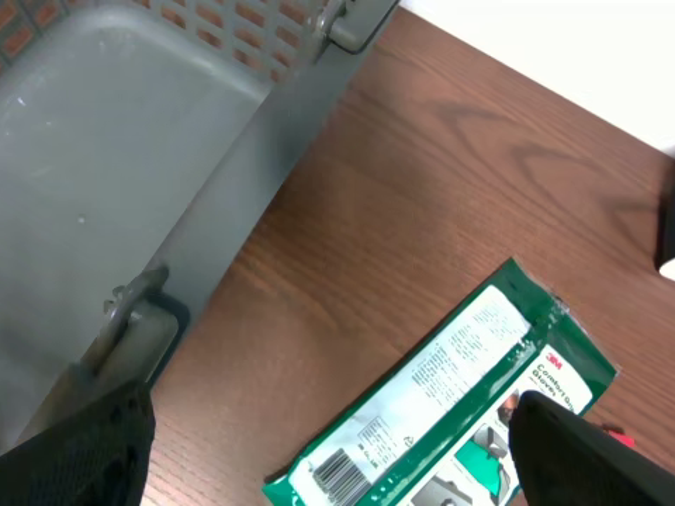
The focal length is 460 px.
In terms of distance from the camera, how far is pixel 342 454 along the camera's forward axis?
1.153 feet

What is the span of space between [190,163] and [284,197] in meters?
0.086

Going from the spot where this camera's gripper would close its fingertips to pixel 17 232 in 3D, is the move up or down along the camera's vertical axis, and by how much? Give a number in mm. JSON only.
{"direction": "up", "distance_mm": 50}

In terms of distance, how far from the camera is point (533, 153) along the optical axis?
0.484 meters

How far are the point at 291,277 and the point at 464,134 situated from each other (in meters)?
0.237

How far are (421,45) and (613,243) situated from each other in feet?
0.951

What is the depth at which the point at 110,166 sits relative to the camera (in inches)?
14.60

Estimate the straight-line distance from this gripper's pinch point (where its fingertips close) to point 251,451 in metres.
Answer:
0.287

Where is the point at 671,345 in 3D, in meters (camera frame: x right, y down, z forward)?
(0.326, 0.090, 0.450)

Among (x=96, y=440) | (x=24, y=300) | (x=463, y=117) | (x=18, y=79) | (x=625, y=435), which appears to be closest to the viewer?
(x=96, y=440)

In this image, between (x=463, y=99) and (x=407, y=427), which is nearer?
(x=407, y=427)

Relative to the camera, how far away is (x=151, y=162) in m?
0.379

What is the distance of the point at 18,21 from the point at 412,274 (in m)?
0.378

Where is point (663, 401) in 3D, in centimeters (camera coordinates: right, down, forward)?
(30.4, 13.9, 43.1)

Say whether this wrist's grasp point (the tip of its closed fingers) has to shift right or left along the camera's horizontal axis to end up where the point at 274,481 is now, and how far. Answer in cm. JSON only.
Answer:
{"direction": "left", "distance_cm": 4.4}

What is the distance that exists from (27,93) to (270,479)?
1.208 feet

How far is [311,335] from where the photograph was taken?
1.259 feet

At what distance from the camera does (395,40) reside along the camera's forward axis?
493 mm

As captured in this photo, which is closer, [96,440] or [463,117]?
[96,440]

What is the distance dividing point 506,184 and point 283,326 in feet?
0.876

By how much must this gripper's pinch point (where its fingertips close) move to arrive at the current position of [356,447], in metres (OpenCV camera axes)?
(0.018, 0.118, 0.259)

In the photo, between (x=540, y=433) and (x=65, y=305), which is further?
(x=65, y=305)

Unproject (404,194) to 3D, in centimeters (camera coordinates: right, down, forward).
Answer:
(6.3, -5.6, 44.0)

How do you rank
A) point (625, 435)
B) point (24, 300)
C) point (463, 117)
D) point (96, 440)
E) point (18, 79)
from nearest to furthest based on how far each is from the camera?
point (96, 440) < point (24, 300) < point (18, 79) < point (625, 435) < point (463, 117)

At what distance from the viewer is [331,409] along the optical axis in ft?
1.212

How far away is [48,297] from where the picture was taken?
337 mm

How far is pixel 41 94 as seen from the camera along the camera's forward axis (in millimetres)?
370
